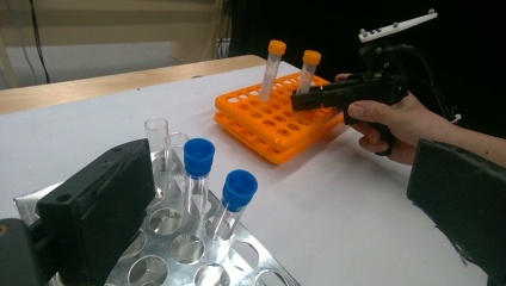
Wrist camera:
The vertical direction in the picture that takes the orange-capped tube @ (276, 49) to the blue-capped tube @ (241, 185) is down.
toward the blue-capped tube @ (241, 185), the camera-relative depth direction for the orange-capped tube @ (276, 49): closer
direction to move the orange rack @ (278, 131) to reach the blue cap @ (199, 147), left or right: left
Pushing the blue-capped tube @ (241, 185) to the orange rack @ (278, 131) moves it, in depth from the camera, farther
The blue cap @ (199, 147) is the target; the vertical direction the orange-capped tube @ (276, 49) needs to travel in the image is down.
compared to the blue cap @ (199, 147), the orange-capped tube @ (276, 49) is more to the right in this shot.
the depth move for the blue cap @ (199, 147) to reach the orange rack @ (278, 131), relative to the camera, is farther
